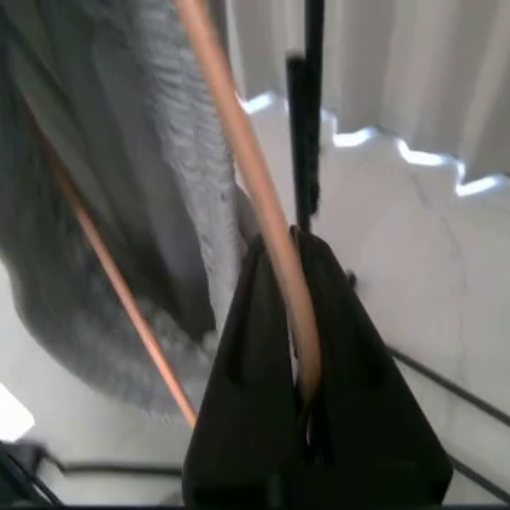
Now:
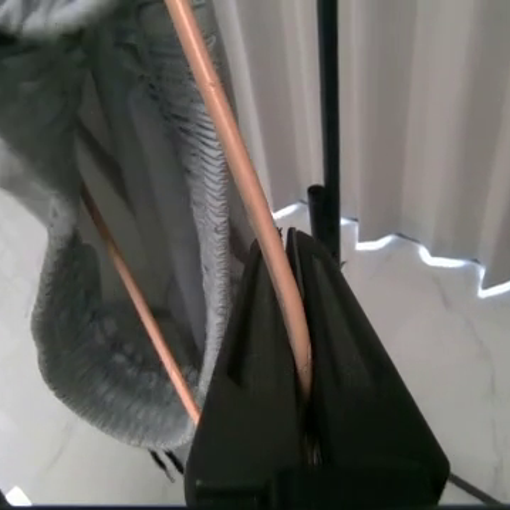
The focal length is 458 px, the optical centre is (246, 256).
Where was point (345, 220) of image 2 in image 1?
[325, 114]
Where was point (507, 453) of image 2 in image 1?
[471, 345]
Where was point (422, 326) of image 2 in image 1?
[398, 223]
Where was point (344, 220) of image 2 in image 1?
[324, 114]
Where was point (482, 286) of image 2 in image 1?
[460, 182]
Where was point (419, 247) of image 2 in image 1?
[399, 141]
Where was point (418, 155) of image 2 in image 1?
[407, 38]
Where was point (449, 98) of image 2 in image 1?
out of view
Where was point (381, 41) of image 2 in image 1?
out of view
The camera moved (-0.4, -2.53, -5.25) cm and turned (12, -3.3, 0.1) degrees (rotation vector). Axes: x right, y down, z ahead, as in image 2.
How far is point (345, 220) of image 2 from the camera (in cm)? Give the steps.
Match in image 1: (325, 114)
Lens distortion: small
With the camera's turn undone = (325, 114) rotated by (-12, 3.3, -0.1) degrees = (349, 213)
Parallax in y = 213 - 220 = -7 px, too small to triangulate
Depth by eye ≈ 165.9 cm
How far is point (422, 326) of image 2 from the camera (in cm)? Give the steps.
Match in image 1: (398, 223)
Lens distortion: small
With the camera's turn undone = (398, 223) rotated by (-12, 3.3, -0.1) degrees = (429, 319)
Parallax in x = 429 - 422 = 7 px, too small to triangulate
Depth by eye ≈ 132.0 cm
